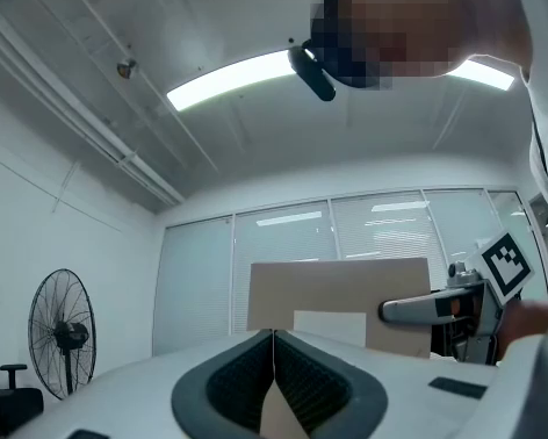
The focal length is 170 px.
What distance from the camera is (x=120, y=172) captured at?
1992mm

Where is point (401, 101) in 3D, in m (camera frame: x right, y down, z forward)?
(1.858, -1.817, 2.066)

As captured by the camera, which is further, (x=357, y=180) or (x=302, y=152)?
(x=302, y=152)

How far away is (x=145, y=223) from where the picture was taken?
2.288 meters

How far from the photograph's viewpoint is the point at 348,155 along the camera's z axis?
2219 millimetres

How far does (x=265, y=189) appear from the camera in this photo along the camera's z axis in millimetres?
2229

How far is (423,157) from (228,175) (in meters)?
2.786

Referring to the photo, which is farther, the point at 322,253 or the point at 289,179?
the point at 289,179

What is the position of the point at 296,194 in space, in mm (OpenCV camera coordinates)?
(269, -301, 2089)

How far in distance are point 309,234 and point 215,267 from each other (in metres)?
1.113

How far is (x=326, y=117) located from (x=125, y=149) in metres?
2.616

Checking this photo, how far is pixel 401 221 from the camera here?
165.8 centimetres

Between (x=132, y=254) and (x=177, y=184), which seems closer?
(x=132, y=254)

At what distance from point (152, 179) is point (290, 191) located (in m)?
1.789

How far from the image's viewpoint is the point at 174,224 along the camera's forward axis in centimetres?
232.5

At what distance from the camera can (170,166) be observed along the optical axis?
9.016 ft

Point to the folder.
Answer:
(345,289)

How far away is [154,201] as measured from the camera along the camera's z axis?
258.7 centimetres
